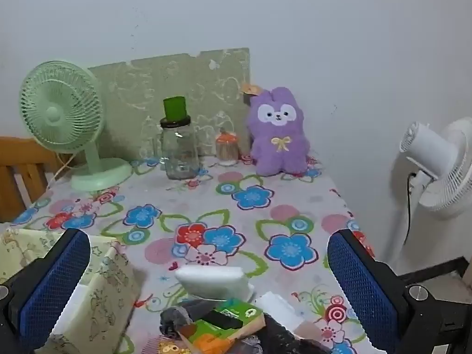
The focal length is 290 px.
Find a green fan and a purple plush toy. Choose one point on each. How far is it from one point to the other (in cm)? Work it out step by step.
Green fan: pixel (61, 105), depth ≈ 53.6 cm
Purple plush toy: pixel (276, 117), depth ≈ 64.5 cm
Offset in the image plane ≈ 46.7 cm
Depth offset = 64.5 − 53.6 = 10.9 cm
Straight-line distance = √(offset in the image plane² + depth offset²) = √(46.7² + 10.9²) = 48.0 cm
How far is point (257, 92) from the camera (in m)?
0.703
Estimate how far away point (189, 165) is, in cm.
66.6
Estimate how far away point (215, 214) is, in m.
0.516
